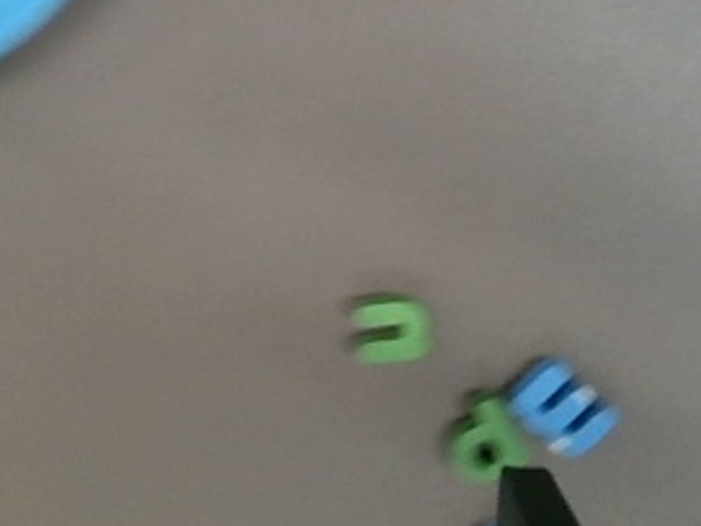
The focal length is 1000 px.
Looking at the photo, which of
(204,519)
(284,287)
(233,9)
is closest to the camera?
(233,9)

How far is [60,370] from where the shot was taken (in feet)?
1.232

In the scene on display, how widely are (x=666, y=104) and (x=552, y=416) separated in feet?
0.407

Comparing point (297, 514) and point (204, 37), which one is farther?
point (297, 514)

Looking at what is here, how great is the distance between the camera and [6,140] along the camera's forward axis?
1.127 ft

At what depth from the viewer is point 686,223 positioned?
15.17 inches

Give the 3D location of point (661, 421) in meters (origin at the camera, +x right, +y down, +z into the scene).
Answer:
(0.121, 0.061, 0.412)

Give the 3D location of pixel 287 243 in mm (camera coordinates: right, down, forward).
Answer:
(-24, -8, 369)

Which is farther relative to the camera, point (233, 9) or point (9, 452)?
point (9, 452)

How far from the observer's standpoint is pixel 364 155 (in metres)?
0.362

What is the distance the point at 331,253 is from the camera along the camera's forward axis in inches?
14.68

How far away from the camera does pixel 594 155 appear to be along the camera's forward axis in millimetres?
372

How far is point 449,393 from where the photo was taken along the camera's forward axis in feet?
1.305

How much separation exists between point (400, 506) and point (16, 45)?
231mm

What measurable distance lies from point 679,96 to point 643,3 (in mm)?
37

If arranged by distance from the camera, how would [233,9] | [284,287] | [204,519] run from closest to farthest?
[233,9], [284,287], [204,519]

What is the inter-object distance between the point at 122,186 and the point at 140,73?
4.2 centimetres

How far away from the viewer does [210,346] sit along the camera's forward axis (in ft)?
1.246

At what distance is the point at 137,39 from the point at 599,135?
6.69 inches

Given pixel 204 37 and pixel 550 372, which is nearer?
pixel 204 37

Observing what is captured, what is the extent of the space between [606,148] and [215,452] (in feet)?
0.615

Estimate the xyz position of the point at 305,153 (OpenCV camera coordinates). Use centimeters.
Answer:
(-1.7, -4.0, 35.8)

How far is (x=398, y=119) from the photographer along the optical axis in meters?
0.358
